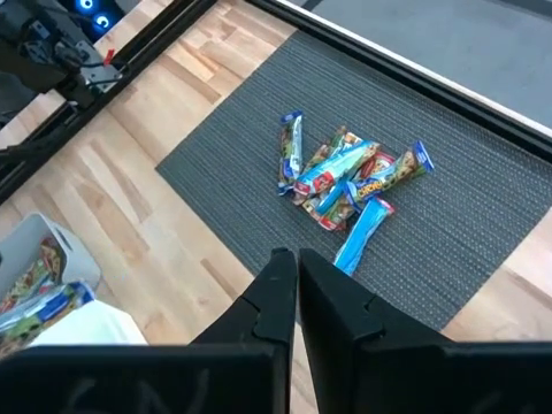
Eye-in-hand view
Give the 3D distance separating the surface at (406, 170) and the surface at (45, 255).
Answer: That's roughly 56.1 centimetres.
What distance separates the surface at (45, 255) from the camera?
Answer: Looks like 58.9 centimetres.
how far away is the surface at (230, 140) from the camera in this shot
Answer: Somewhere near 61.9 centimetres.
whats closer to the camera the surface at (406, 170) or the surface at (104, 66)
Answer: Going with the surface at (406, 170).
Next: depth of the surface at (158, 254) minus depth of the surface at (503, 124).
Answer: About 8.6 centimetres further away.
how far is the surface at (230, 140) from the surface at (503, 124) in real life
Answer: Around 39.2 centimetres, point to point.
